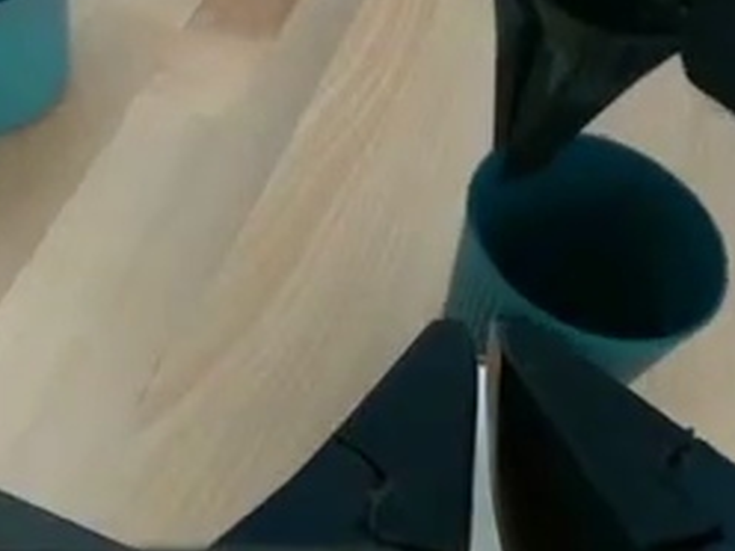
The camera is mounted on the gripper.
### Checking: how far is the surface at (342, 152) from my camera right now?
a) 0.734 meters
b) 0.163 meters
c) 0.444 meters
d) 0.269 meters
c) 0.444 meters

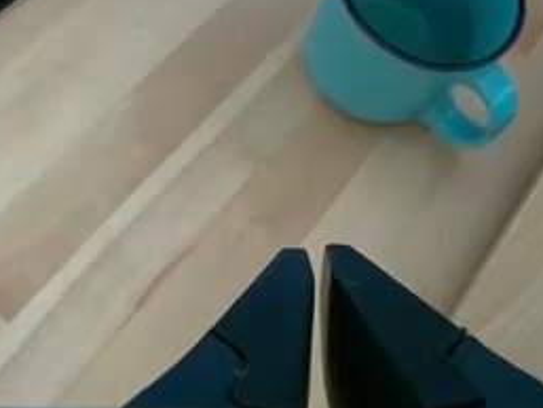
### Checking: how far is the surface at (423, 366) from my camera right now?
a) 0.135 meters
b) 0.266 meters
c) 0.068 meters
c) 0.068 meters

